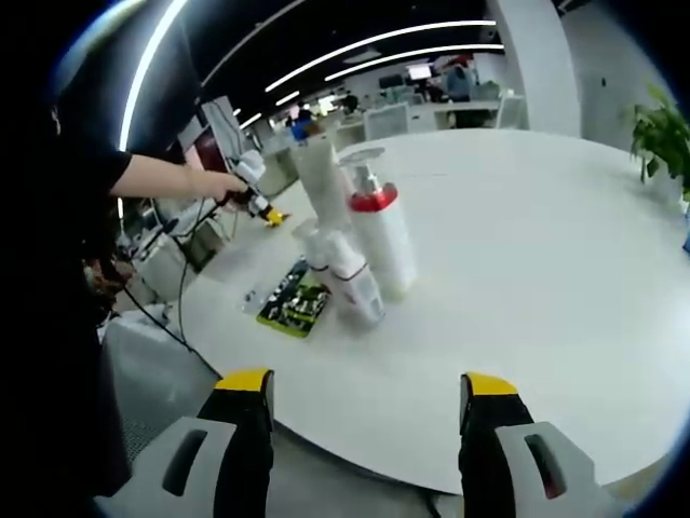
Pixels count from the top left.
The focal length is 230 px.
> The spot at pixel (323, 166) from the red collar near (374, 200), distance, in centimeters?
6
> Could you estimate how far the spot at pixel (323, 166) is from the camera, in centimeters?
19
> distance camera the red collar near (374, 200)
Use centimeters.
19
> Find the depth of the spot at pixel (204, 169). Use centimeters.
70
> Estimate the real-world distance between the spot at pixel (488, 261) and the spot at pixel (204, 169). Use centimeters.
93
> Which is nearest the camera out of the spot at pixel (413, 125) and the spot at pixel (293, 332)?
spot at pixel (293, 332)
